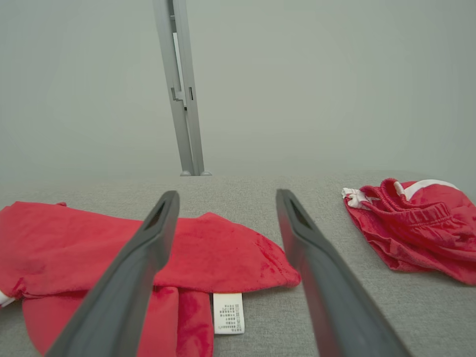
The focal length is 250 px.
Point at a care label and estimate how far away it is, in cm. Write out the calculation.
Pixel: (228, 301)
Edges: (214, 314), (243, 313)
Span in the image = √((243 − 214)² + (314 − 313)²) = 29 px
Actual span ≈ 2.5 cm
Distance from the camera = focal length × actual span ÷ span in the image = 250 × 2.5 ÷ 29 = 21.6 cm
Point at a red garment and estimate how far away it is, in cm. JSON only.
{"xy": [429, 232], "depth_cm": 23.1}
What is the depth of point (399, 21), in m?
0.573
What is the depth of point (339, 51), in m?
0.615
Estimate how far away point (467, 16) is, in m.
0.552
